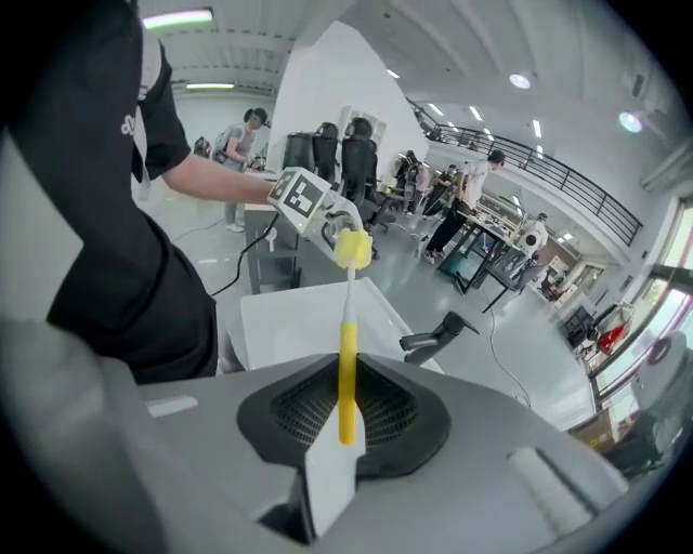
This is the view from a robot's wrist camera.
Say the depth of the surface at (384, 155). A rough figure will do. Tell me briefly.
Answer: Roughly 11 feet from the viewpoint.
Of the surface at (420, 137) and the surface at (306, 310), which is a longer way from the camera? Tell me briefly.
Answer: Looks like the surface at (420, 137).
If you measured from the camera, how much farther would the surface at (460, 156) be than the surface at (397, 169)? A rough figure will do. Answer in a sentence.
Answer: That's about 2 feet.
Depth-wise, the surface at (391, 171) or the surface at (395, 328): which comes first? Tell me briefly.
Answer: the surface at (395, 328)
